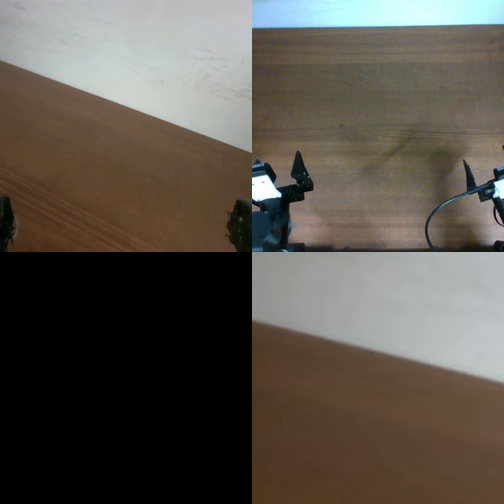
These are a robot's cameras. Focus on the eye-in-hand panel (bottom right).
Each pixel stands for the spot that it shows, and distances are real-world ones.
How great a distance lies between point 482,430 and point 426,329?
159 mm

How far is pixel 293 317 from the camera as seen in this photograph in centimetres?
66.0

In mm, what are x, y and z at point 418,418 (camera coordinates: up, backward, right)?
(-47, -565, 45)

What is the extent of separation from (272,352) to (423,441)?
0.723ft

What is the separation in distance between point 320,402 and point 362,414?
1.92 inches

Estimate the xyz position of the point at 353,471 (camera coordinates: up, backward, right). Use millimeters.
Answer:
(-89, -461, -24)

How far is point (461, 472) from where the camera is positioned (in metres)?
0.50

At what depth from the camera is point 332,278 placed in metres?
0.63

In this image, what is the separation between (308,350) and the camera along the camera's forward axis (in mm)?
634

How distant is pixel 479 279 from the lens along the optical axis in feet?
2.04

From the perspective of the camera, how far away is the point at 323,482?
17.24 inches

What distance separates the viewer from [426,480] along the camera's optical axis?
478mm

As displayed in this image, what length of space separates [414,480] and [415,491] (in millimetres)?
14

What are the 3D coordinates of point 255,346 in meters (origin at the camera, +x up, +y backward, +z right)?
(0.040, -0.608, -0.154)

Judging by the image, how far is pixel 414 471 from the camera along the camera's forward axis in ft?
1.59

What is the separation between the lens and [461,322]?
650mm
